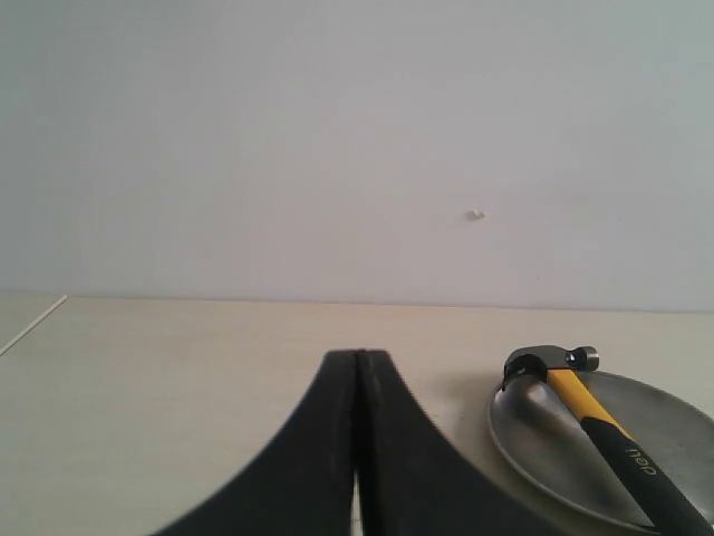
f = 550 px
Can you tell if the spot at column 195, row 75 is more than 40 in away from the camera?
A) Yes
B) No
B)
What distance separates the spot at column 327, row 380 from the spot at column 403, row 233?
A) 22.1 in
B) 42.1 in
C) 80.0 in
A)
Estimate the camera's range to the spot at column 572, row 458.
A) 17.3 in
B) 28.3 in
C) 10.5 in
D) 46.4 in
A)
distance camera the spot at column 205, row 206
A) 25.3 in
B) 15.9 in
A)
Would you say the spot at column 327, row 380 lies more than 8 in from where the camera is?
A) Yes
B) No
B)
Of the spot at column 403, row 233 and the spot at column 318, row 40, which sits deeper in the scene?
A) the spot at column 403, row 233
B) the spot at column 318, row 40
A)
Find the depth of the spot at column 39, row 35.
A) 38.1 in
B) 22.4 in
B)
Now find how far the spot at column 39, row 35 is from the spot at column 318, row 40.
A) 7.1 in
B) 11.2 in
B)
